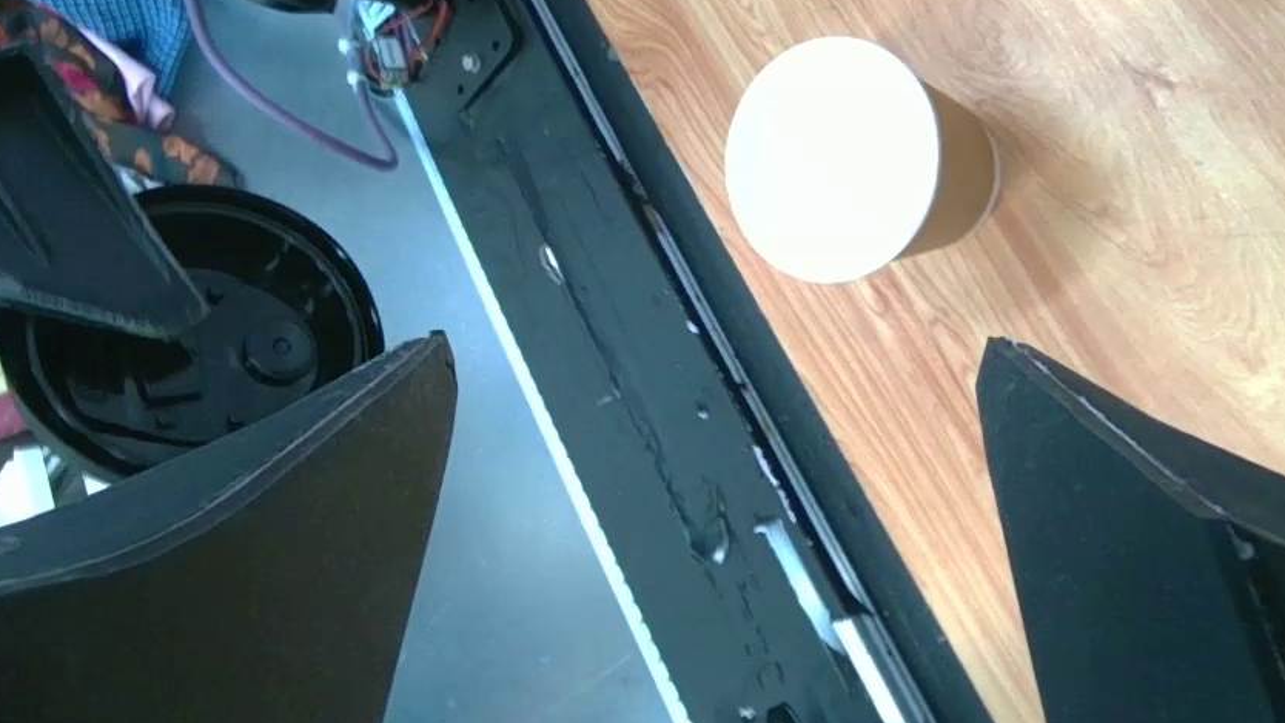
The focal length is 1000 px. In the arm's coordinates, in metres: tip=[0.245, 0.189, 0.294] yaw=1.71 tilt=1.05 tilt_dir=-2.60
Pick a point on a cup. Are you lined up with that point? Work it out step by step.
Cup: at (862, 165)
Going straight down, the gripper lands at: (1143, 312)
Error right in the picture ≈ -0.073 m
Error up in the picture ≈ 0.054 m
Picture right, in the arm's axes = (cos(yaw), sin(yaw)) = (cos(1.71), sin(1.71)) = (-0.139, 0.990)
Picture up, in the arm's axes = (-sin(yaw), cos(yaw)) = (-0.990, -0.139)
Move = error right * picture right + error up * picture up = -0.073 * (-0.139, 0.990) + 0.054 * (-0.990, -0.139) = (-0.043, -0.080) m
Goal = tip + move = (0.245, 0.189) + (-0.043, -0.080) = (0.202, 0.109) m
Distance to move = sqrt((-0.043)^2 + (-0.080)^2) = 0.091 m
Lined up (within 0.02 m)? 0.091 >= 0.02, so no
